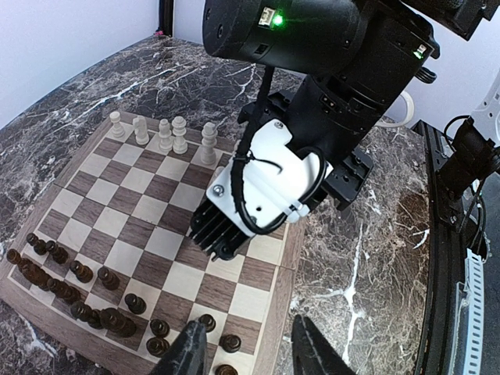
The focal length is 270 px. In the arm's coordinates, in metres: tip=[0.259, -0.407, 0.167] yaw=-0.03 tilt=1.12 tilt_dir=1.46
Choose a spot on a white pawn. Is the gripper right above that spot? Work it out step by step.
White pawn: pixel (180, 123)
Going straight down, the gripper lands at: (221, 354)
Error right in the picture ≈ -0.059 m
Error up in the picture ≈ 0.214 m
Picture right, in the arm's axes = (cos(yaw), sin(yaw)) = (cos(-0.03), sin(-0.03)) = (1.000, -0.030)
Picture up, in the arm's axes = (-sin(yaw), cos(yaw)) = (0.030, 1.000)
Move = error right * picture right + error up * picture up = -0.059 * (1.000, -0.030) + 0.214 * (0.030, 1.000) = (-0.053, 0.216) m
Goal = tip + move = (0.259, -0.407) + (-0.053, 0.216) = (0.206, -0.191) m
Distance to move = sqrt((-0.053)^2 + 0.216^2) = 0.222 m
Lined up (within 0.02 m)? 0.222 >= 0.02, so no
